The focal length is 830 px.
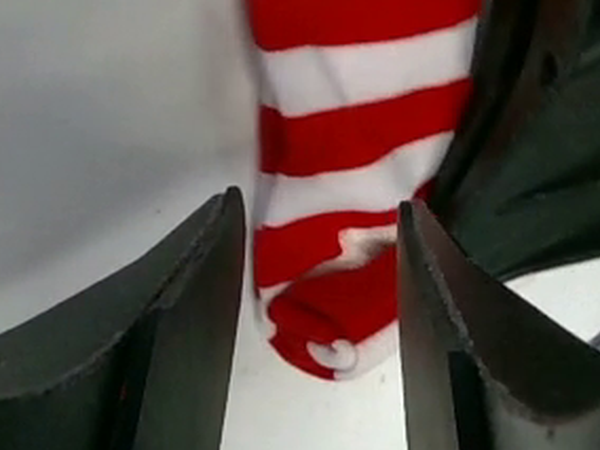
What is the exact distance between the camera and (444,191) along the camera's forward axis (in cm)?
23.8

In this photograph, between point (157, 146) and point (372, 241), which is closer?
point (157, 146)

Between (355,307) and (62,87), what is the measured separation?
0.308 feet

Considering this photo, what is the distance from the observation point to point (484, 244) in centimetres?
23.7

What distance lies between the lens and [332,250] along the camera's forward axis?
0.222 meters

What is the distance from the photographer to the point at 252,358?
0.236 meters

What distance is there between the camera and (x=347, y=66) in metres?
0.209

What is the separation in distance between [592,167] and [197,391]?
151 mm

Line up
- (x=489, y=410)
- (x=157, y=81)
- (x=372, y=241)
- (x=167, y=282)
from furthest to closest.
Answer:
(x=372, y=241), (x=157, y=81), (x=167, y=282), (x=489, y=410)

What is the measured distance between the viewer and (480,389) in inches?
2.76

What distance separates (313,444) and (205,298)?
0.159 metres

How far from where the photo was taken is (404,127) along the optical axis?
0.738 ft

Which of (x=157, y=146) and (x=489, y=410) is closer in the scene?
(x=489, y=410)

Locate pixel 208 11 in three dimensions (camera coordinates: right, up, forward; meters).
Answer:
(-0.022, 0.050, 0.191)

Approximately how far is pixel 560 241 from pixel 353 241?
0.063m

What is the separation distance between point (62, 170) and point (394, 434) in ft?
0.515

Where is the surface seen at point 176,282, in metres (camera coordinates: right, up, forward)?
(-0.015, -0.007, 0.103)

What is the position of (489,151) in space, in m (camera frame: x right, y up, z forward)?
(0.051, 0.020, 0.222)

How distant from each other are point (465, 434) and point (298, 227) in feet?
0.500

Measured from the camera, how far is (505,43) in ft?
0.726

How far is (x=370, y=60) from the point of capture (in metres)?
0.212

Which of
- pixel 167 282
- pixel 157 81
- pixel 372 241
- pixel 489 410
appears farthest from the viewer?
pixel 372 241
